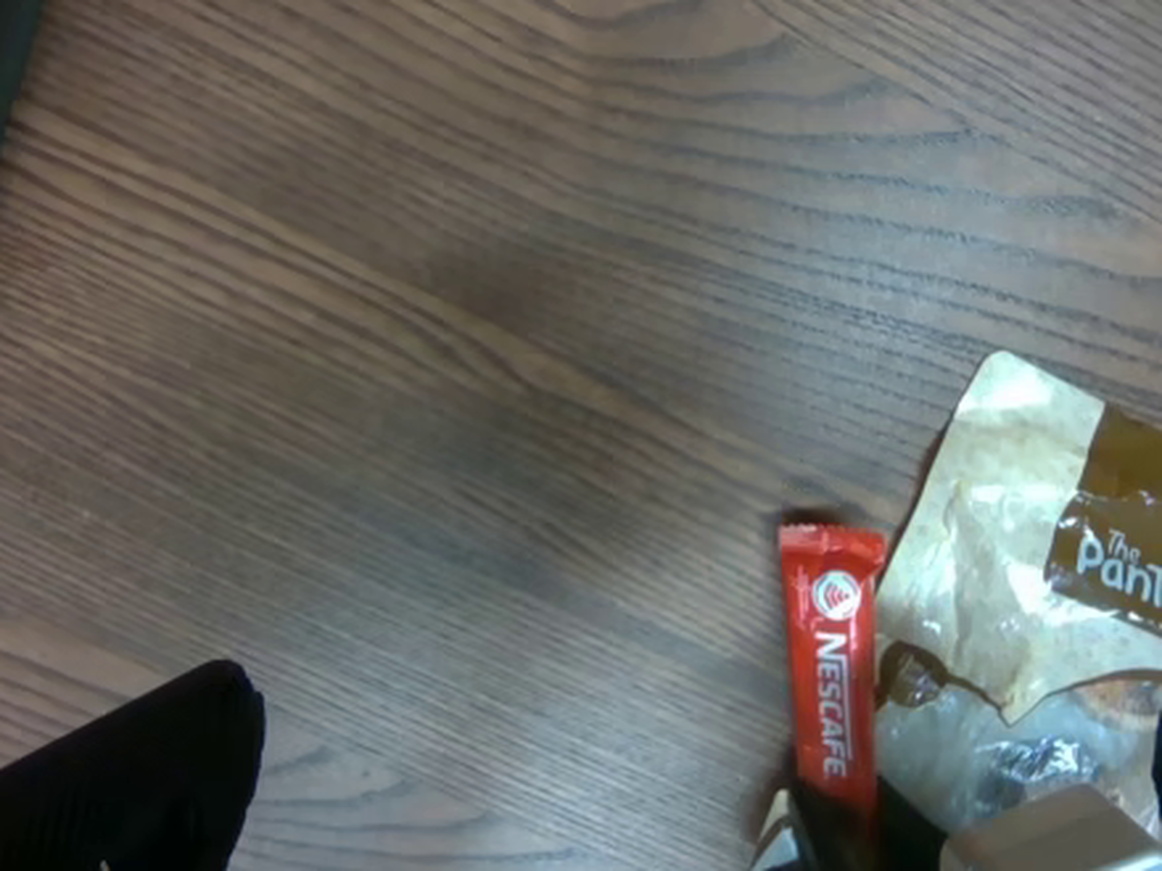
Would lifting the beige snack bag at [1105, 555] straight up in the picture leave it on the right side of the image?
Yes

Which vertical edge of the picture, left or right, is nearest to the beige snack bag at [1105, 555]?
Right

